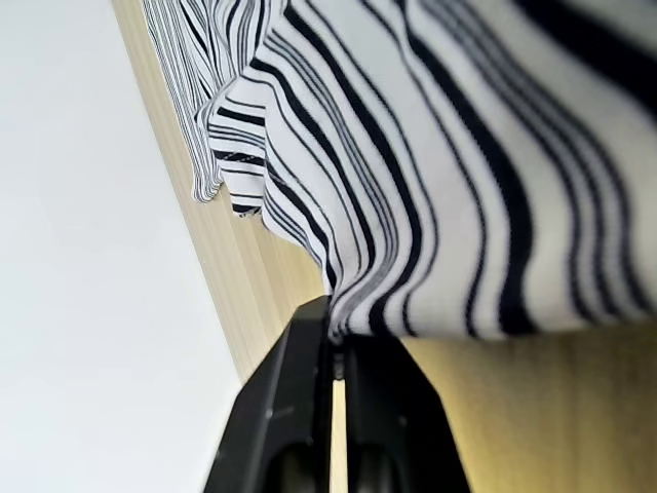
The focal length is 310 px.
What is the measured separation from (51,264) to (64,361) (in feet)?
0.549

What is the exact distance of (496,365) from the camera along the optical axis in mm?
97

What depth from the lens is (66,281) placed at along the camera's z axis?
20.79 inches

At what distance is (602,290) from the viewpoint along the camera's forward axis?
0.068 metres

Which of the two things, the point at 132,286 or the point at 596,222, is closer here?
the point at 596,222

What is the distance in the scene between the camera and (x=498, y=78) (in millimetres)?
68

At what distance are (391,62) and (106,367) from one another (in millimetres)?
688

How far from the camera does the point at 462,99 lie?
75 mm

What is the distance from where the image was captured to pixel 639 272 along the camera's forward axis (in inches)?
2.46

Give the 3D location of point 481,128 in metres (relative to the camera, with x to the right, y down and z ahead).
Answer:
(0.035, -0.033, 0.074)

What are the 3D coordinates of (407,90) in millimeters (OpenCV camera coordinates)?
(20, -47, 83)

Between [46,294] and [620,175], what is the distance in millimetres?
704

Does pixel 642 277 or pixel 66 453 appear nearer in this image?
pixel 642 277

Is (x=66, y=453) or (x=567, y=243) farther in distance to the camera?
(x=66, y=453)

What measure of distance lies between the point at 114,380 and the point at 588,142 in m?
0.726

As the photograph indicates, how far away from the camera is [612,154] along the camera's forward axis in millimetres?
60

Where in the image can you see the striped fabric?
(463, 154)

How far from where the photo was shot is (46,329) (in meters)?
0.518
